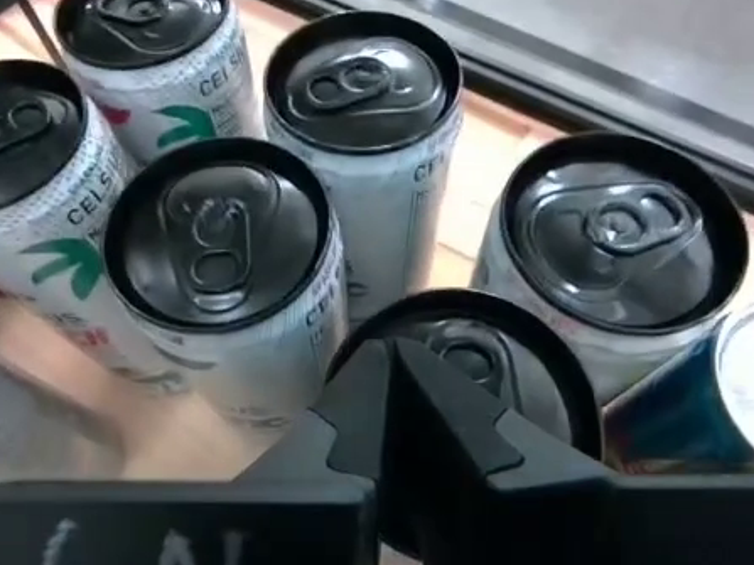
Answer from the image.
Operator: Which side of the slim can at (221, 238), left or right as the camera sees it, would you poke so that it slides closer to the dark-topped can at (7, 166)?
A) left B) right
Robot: B) right
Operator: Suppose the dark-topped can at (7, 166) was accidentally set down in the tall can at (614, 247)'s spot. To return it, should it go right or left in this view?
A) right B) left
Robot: B) left
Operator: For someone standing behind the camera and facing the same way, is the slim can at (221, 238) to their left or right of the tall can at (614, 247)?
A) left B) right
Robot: A) left
